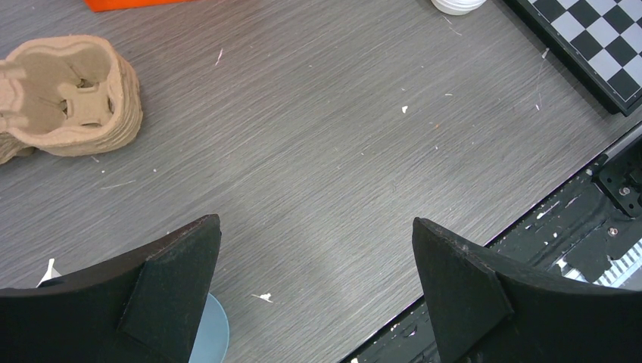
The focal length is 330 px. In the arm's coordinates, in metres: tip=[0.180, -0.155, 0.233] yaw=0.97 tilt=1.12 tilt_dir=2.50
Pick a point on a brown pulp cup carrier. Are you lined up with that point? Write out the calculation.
Brown pulp cup carrier: pixel (70, 97)
Spot straight below the gripper: (298, 247)
Gap right in the image ≈ -0.243 m
Gap up in the image ≈ 0.149 m
Image right, in the arm's axes = (cos(yaw), sin(yaw)) = (cos(0.97), sin(0.97)) = (0.565, 0.825)
Image up, in the arm's axes = (-sin(yaw), cos(yaw)) = (-0.825, 0.565)
Move = gap right · image right + gap up · image up = -0.243 · (0.565, 0.825) + 0.149 · (-0.825, 0.565) = (-0.260, -0.116) m
New position = tip + move = (0.180, -0.155) + (-0.260, -0.116) = (-0.080, -0.271) m
Distance to move = √((-0.260)² + (-0.116)²) = 0.285 m
Lined up (within 0.02 m)? 0.285 ≥ 0.02, so no
